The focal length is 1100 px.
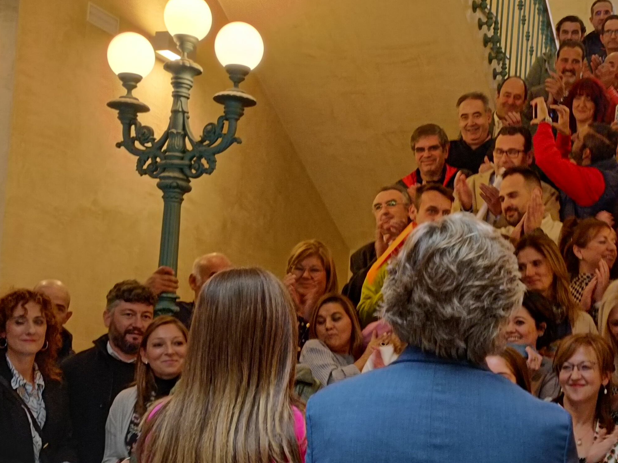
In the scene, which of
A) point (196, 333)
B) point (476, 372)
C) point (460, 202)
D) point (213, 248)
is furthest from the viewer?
point (213, 248)

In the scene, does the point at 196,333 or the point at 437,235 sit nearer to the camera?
the point at 437,235

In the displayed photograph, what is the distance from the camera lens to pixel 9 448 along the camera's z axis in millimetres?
3958

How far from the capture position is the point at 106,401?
4409mm

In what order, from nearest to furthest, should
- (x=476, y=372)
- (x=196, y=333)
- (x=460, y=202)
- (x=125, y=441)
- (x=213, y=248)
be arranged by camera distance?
1. (x=476, y=372)
2. (x=196, y=333)
3. (x=125, y=441)
4. (x=460, y=202)
5. (x=213, y=248)

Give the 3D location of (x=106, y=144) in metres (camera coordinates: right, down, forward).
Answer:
(-1.36, -0.57, 7.62)

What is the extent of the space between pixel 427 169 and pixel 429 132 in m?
0.24

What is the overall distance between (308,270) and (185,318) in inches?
25.2

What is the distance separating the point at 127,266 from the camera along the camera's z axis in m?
7.74

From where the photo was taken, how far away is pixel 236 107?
18.1 feet

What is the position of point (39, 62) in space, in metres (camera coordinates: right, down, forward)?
(-1.66, -1.03, 7.08)

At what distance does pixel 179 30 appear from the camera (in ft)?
18.6

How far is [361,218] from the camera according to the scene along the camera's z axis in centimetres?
988

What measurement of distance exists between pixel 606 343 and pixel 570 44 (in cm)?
528

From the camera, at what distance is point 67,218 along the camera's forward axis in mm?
7241

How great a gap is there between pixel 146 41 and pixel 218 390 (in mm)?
3902

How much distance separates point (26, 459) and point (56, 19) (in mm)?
3912

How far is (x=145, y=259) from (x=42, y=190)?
1.12 meters

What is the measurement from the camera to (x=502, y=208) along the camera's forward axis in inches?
228

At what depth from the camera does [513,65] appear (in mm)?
10131

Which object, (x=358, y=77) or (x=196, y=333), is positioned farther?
(x=358, y=77)

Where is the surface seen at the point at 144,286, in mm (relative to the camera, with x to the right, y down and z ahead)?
(-710, 241, 4828)

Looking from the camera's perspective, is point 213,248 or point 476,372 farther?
point 213,248
